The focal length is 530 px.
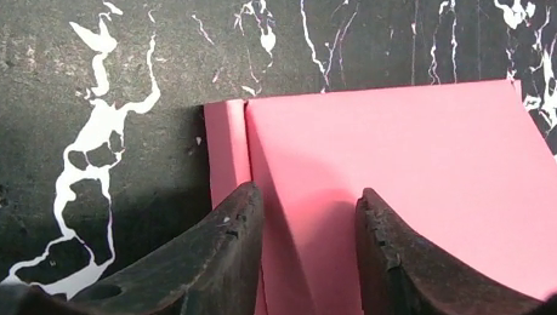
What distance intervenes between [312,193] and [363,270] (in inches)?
1.26

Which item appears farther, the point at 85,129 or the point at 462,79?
the point at 462,79

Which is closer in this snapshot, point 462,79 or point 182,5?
point 182,5

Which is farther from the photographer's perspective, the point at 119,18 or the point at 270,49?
the point at 270,49

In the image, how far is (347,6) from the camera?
199 mm

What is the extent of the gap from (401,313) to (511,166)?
0.126m

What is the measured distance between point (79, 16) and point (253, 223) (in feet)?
0.270

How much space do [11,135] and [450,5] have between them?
17.8cm

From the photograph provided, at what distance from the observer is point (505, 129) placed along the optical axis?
0.190 meters

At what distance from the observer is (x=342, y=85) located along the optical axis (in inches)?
7.86

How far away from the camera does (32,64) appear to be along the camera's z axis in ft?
0.496

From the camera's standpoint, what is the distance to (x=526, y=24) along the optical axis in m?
0.248

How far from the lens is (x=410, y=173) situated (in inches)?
6.38

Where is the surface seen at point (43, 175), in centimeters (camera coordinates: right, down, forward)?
(-6.7, 0.5, 15.4)

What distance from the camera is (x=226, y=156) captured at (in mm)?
159

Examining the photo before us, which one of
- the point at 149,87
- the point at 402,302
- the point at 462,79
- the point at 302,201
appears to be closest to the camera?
the point at 402,302

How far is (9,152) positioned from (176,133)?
0.047 metres

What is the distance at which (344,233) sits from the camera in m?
0.146

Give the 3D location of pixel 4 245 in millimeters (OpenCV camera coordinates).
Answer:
(-75, 24, 151)

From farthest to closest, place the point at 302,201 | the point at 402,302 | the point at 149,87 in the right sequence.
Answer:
the point at 149,87
the point at 302,201
the point at 402,302

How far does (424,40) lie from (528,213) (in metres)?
0.085

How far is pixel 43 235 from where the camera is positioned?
0.508 feet

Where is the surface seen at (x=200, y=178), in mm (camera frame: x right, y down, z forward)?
(-25, 7, 176)
